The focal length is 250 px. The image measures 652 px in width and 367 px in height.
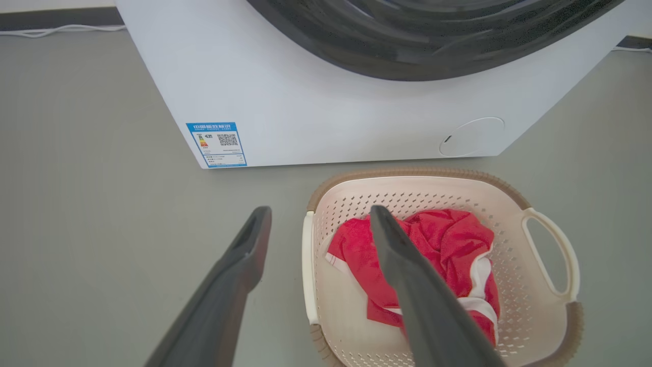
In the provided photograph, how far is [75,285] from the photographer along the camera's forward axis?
0.35m

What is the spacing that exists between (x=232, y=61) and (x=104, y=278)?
0.38 metres

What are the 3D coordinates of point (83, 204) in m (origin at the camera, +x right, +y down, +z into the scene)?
(-0.421, 0.050, 0.418)

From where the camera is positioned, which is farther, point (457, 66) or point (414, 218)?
point (414, 218)

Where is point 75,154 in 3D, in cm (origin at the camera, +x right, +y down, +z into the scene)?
(-48.8, -4.1, 46.5)

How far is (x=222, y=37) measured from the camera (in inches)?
9.90

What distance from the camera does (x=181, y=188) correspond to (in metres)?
0.45

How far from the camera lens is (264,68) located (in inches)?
11.30

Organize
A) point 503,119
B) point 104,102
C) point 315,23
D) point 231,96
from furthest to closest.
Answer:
1. point 104,102
2. point 503,119
3. point 231,96
4. point 315,23

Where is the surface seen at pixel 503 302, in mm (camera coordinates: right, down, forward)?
(236, 167, 318)

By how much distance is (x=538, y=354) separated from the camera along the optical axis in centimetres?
24.7

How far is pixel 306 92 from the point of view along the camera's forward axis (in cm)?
32.2

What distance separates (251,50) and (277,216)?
26.4 centimetres

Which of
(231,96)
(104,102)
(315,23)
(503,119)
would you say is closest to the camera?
(315,23)

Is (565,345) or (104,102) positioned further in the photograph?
(104,102)

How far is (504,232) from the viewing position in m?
0.33

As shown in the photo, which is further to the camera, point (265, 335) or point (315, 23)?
point (265, 335)

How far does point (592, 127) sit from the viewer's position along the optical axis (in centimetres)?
60.7

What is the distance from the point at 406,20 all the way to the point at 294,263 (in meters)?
0.35

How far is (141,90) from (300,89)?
46.4cm

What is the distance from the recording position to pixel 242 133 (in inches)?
14.97

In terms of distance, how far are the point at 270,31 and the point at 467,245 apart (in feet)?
1.15

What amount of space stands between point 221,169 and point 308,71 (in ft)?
0.89
